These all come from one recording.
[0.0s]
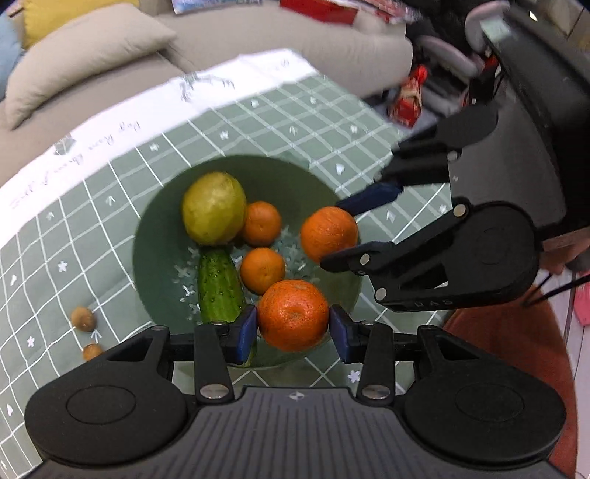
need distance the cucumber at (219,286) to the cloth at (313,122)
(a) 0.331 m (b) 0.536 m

(a)

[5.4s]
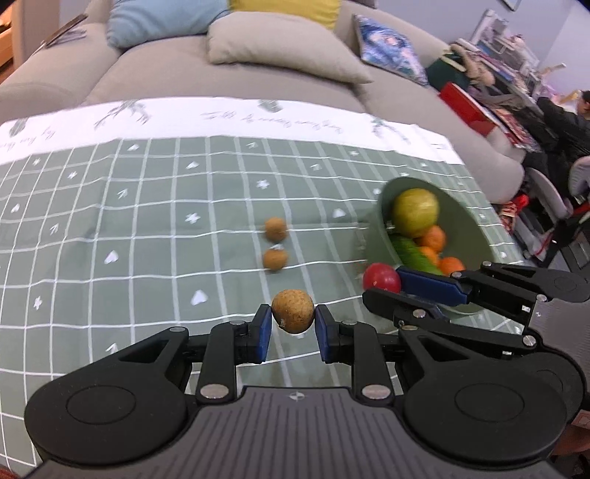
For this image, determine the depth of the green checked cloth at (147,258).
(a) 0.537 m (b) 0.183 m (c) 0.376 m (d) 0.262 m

(d)

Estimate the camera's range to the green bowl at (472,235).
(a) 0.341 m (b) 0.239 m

(a)

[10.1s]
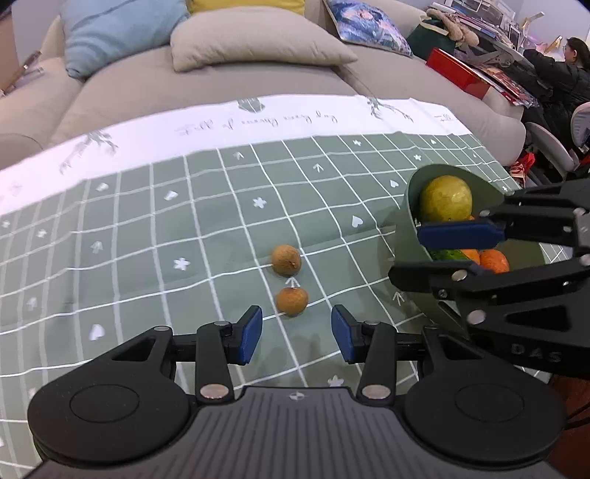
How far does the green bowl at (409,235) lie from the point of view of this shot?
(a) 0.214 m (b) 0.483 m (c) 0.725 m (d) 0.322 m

(a)

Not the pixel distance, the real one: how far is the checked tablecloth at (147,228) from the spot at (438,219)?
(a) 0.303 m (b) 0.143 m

(a)

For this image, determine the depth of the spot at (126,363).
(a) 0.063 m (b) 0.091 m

(a)

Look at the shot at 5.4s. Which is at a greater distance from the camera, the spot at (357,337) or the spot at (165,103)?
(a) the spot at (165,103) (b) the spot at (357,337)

(a)

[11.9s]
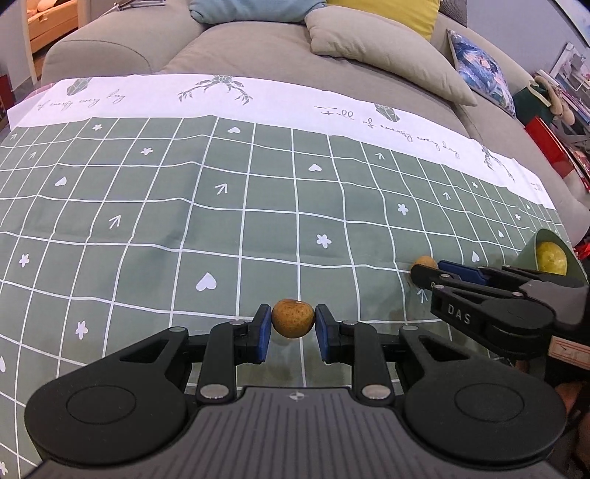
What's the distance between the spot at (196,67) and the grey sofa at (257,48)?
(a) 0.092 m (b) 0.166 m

(b)

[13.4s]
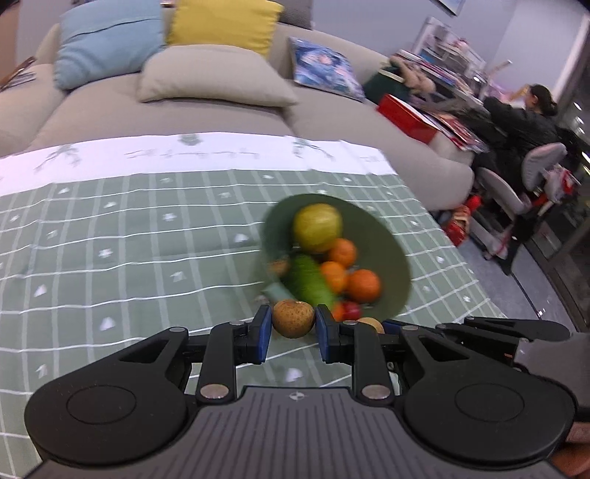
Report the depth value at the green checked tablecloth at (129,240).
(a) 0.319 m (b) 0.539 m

(a)

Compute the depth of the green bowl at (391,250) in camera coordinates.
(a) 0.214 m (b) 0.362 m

(b)

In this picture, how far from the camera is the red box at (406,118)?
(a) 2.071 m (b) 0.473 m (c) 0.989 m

(c)

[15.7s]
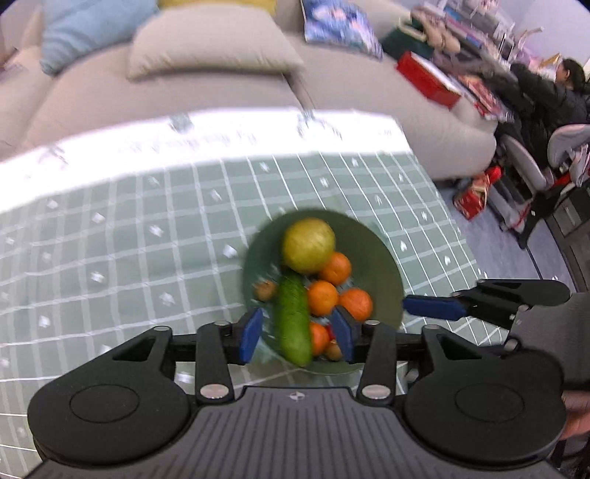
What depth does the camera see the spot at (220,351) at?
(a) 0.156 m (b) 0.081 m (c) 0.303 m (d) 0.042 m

(b)

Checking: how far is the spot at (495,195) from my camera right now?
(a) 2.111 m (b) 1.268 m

(b)

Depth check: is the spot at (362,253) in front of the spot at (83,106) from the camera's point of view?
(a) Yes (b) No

(a)

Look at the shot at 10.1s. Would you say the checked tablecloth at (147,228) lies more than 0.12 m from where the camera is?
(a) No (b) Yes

(b)

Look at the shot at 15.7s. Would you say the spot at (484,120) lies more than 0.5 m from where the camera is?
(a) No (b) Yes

(b)

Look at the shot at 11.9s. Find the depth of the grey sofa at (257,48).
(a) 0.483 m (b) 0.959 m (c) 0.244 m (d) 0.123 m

(a)

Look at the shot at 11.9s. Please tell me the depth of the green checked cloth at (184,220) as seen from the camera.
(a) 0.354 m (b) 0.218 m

(b)

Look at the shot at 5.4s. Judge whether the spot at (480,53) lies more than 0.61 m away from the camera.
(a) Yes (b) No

(a)

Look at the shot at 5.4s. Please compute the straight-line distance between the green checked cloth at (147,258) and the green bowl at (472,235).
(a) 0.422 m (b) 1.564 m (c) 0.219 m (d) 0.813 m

(a)

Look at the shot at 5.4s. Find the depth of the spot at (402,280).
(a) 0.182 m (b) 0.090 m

(a)

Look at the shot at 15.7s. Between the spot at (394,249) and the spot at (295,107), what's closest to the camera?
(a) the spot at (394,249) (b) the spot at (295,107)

(a)

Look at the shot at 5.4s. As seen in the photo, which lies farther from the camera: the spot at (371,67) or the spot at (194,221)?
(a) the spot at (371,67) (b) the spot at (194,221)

(a)

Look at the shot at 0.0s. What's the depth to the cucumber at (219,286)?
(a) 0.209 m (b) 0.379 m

(a)

